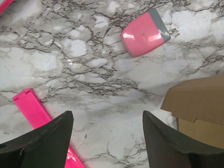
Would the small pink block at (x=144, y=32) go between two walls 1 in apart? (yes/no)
no
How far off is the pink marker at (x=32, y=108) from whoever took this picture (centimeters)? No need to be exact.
21 cm
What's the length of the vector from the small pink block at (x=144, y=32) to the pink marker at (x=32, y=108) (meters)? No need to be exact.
0.17 m
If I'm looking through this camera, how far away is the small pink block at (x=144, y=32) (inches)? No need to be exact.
8 in
